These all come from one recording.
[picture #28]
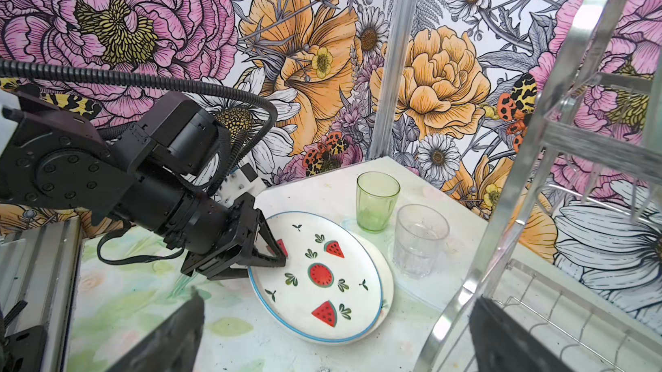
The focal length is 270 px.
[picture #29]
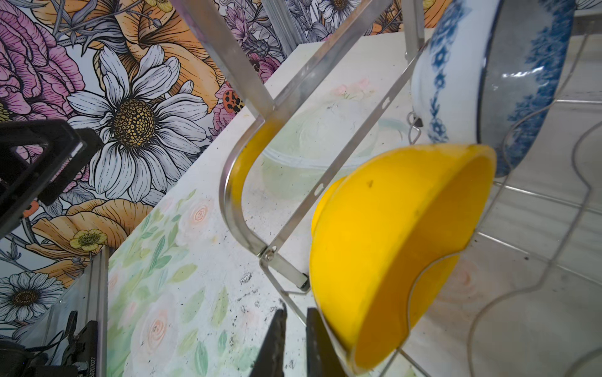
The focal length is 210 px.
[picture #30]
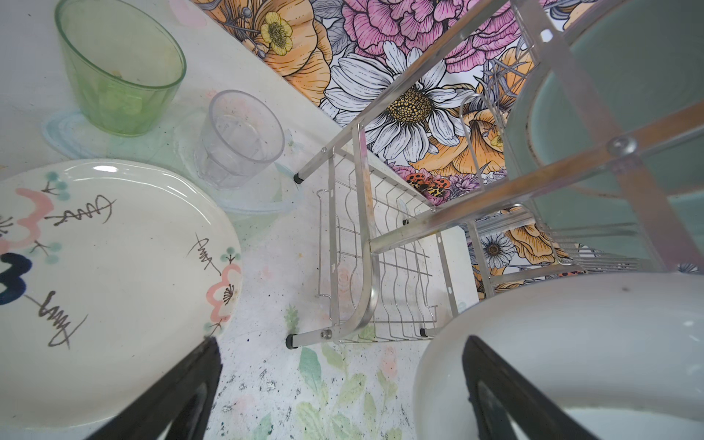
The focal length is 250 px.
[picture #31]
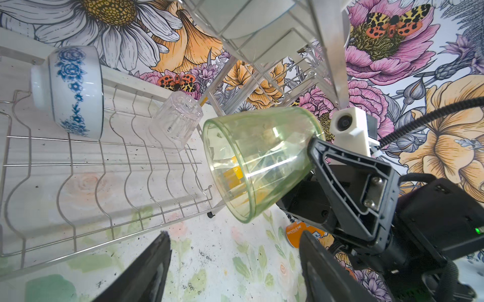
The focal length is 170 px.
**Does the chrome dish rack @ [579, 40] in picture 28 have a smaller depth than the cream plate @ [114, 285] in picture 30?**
yes

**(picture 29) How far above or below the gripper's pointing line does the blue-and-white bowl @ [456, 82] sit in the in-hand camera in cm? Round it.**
up 9 centimeters

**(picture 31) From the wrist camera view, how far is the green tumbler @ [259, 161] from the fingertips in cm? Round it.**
5 centimeters

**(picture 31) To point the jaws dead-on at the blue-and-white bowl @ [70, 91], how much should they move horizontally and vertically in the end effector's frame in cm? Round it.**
left 18 centimeters / up 5 centimeters

